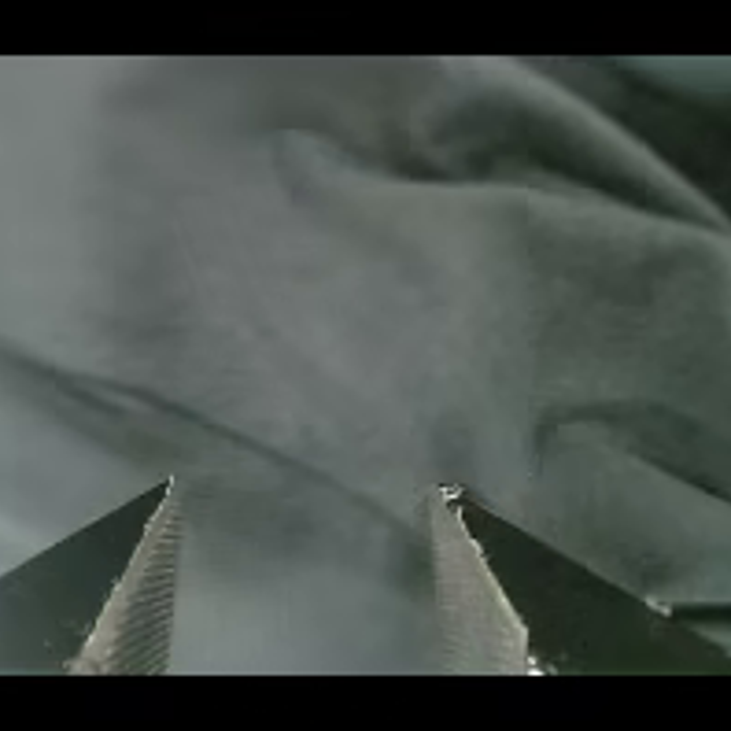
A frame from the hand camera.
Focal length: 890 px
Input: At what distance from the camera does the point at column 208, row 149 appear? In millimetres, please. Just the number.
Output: 193
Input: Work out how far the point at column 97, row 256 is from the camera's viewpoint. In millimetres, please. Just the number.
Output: 193
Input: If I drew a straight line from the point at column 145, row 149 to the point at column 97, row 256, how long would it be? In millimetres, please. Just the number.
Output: 26
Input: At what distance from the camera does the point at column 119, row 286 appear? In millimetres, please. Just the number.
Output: 194
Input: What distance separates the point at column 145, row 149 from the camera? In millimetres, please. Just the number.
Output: 191
